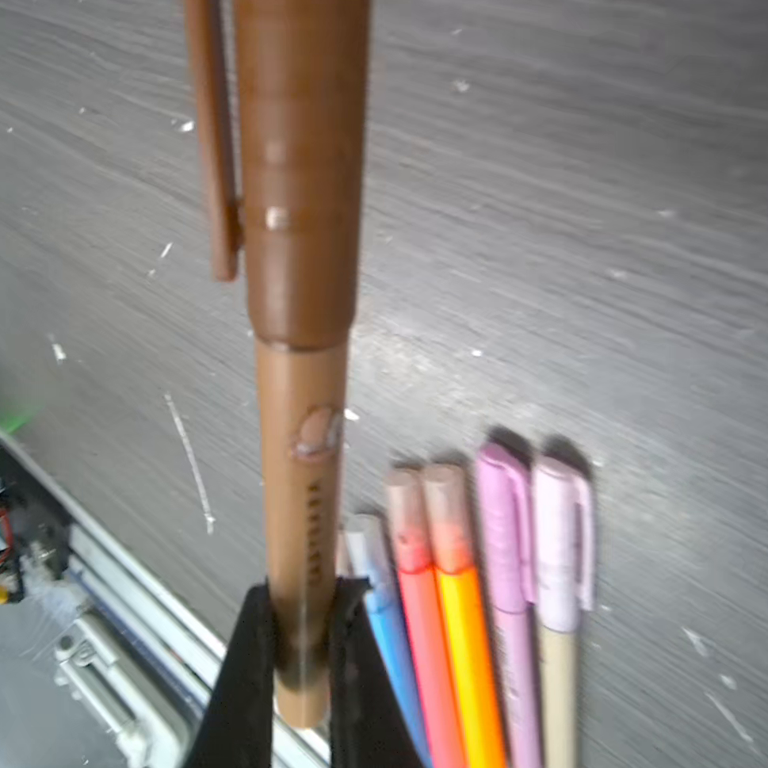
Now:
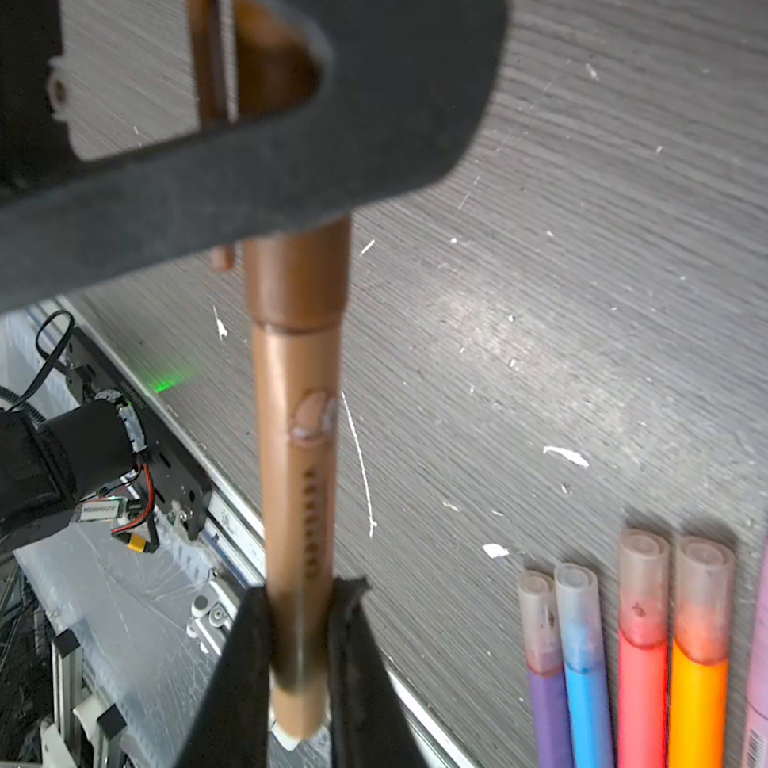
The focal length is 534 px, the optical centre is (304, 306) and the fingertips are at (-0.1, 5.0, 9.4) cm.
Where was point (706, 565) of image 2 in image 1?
[439, 483]
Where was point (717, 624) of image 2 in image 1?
[458, 535]
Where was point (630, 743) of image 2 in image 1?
[422, 665]
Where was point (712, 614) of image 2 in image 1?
[453, 527]
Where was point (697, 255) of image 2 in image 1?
[394, 218]
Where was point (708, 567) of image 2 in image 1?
[440, 485]
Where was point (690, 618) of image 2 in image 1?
[439, 535]
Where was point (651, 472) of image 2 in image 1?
[400, 414]
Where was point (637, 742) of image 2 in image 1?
[426, 662]
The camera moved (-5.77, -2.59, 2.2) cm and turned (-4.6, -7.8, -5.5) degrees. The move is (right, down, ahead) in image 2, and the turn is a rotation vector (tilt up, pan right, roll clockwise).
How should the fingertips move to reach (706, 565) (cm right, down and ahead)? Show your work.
Match in image 1: (439, 483)
Lens distortion: small
With the camera's turn undone = (439, 483) rotated by (4.6, 7.8, 5.5) degrees = (499, 459)
Shift in x = 499 − 706 = -207 px
Pixels from centre = 499 − 304 = 195 px
Depth = (focal length × move right − pixels from centre × move ahead) / shift = (534 × (-5.77) − 195 × 2.2) / (-207) = (-3081.18 − 429) / (-207) = -3510.18 / (-207) = 17.0 cm
Right of the camera ≈ 12.9 cm
Down from the camera ≈ 7.7 cm
From the fingertips = (right, down, depth) − fingertips = (12.9, 7.7, 17.0) − (-0.1, 5.0, 9.4) = (13.0, 2.7, 7.6) cm
If I closed now, would that point be between the fingertips? no
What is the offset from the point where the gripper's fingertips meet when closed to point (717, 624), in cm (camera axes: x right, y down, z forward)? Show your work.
Match in image 1: (458, 535)
Lens distortion: small
With the camera's turn undone = (458, 535) rotated by (4.6, 7.8, 5.5) degrees = (512, 512)
Shift in x = 512 − 717 = -205 px
Pixels from centre = 512 − 304 = 208 px
Depth = (focal length × move right − pixels from centre × move ahead) / shift = (534 × (-5.77) − 208 × 2.2) / (-205) = (-3081.18 − 457.6) / (-205) = -3538.78 / (-205) = 17.3 cm
Right of the camera ≈ 13.5 cm
Down from the camera ≈ 9.7 cm
From the fingertips = (right, down, depth) − fingertips = (13.5, 9.7, 17.3) − (-0.1, 5.0, 9.4) = (13.6, 4.7, 7.9) cm
If I closed now, would that point be between the fingertips? no
